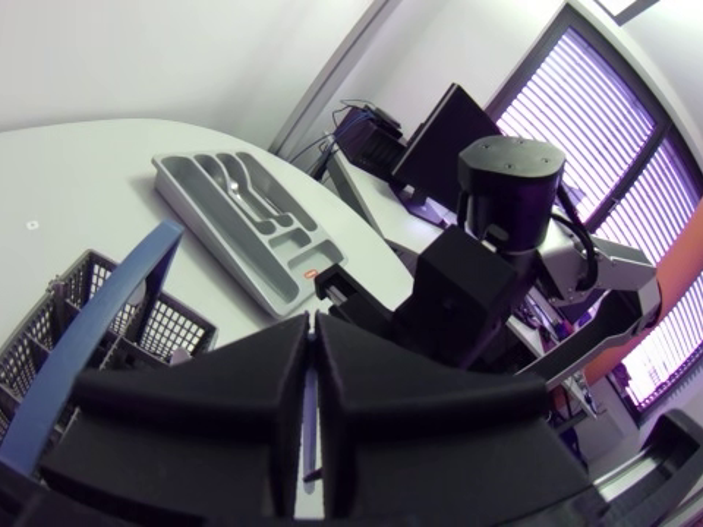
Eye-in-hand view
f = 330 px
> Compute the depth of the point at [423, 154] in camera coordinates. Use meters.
1.232
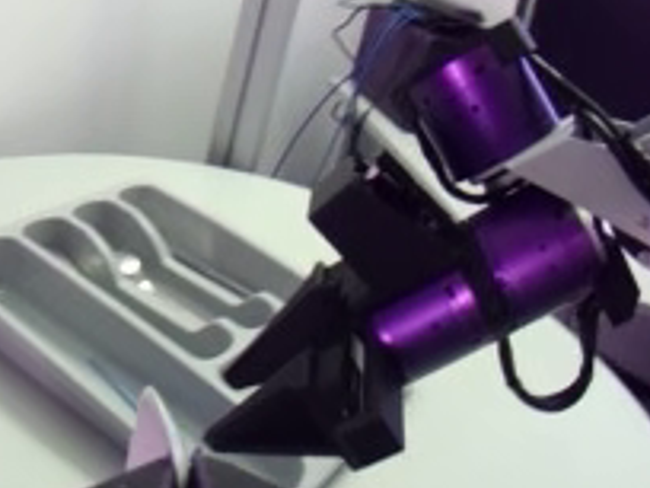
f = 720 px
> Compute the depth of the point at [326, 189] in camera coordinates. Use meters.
0.303
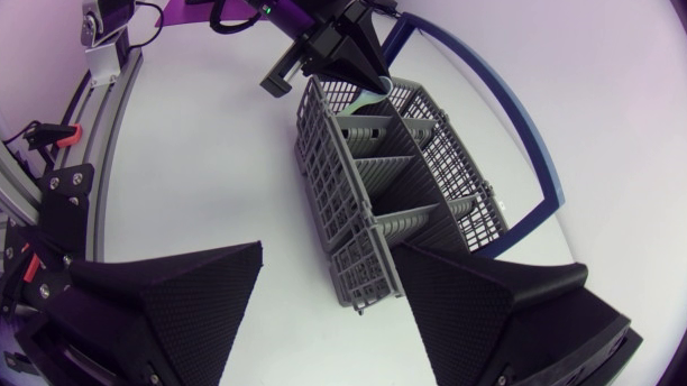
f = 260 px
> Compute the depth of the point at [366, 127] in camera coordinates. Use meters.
0.248
